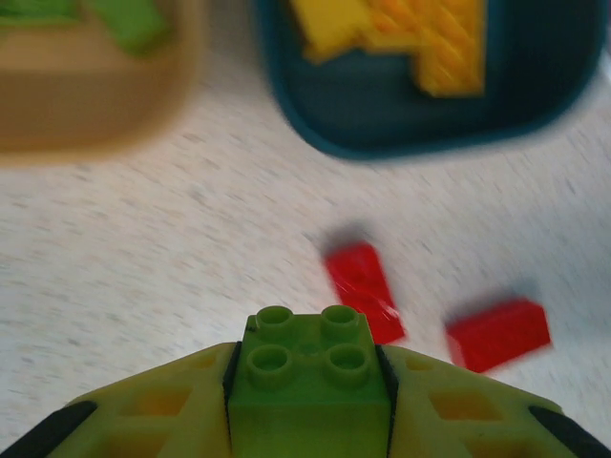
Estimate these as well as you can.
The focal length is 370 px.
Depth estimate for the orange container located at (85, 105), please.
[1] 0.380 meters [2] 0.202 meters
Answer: [2] 0.202 meters
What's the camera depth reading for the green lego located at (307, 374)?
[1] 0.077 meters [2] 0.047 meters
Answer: [1] 0.077 meters
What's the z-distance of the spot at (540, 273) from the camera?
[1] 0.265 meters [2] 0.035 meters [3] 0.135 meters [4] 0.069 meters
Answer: [1] 0.265 meters
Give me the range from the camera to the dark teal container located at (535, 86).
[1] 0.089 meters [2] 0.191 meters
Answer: [2] 0.191 meters
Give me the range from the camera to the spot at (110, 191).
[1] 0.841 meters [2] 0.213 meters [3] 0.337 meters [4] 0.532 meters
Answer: [2] 0.213 meters
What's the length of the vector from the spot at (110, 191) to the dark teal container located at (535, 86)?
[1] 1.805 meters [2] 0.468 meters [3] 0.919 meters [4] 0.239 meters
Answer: [4] 0.239 meters
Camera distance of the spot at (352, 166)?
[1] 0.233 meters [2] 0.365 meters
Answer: [1] 0.233 meters
